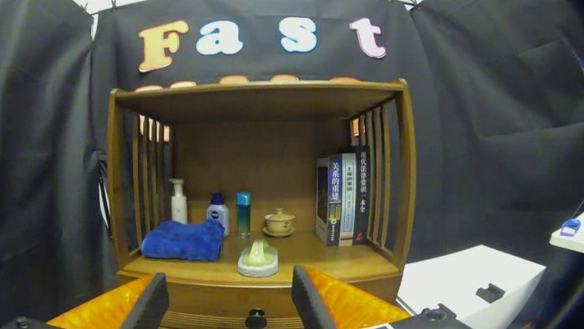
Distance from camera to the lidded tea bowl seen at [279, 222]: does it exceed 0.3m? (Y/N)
Y.
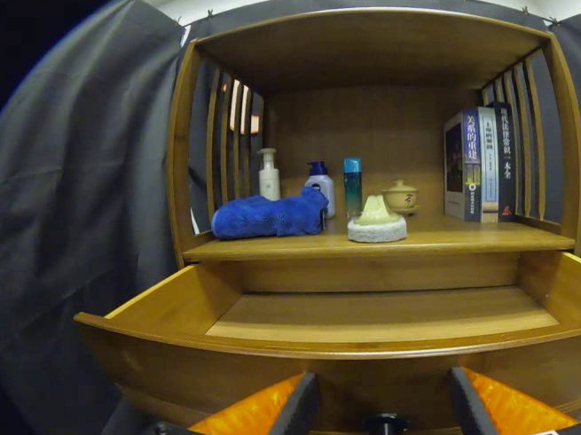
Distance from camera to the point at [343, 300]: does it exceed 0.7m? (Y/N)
N.
